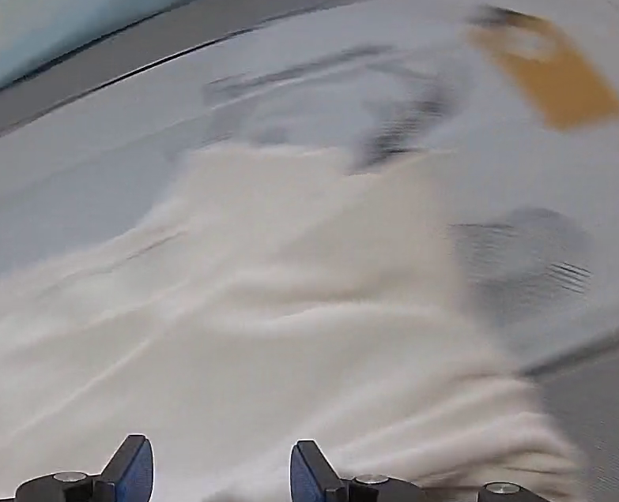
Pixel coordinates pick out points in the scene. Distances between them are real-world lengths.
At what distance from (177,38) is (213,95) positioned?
0.10 m

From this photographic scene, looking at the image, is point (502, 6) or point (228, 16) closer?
point (502, 6)

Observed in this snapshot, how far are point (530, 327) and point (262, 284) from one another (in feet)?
0.42

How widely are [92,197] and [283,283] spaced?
0.17 m

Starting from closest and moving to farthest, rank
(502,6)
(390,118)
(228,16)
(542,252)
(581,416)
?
(581,416) < (542,252) < (390,118) < (502,6) < (228,16)

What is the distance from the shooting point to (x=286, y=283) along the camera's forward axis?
0.872 ft

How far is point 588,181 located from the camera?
30.7 centimetres

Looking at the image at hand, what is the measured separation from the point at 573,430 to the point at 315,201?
0.17 m

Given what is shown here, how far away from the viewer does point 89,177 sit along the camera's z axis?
385 mm

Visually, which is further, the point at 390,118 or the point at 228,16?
the point at 228,16

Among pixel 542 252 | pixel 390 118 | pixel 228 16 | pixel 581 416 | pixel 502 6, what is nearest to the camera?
pixel 581 416

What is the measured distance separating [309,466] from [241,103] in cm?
31.9

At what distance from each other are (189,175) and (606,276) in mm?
247

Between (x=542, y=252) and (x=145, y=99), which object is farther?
(x=145, y=99)

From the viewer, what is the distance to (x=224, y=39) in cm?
45.0

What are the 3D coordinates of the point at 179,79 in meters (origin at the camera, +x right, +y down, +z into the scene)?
(-0.094, -0.131, 0.429)

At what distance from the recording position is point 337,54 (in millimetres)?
408

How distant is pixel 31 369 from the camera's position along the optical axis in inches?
11.78

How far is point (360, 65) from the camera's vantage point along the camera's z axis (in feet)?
1.30

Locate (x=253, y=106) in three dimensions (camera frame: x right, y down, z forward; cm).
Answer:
(-3.6, -9.8, 39.2)

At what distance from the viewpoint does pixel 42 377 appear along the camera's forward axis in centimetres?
29.5

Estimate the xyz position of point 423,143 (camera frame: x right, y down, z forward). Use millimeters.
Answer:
(68, -64, 343)

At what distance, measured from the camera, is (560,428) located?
0.23m
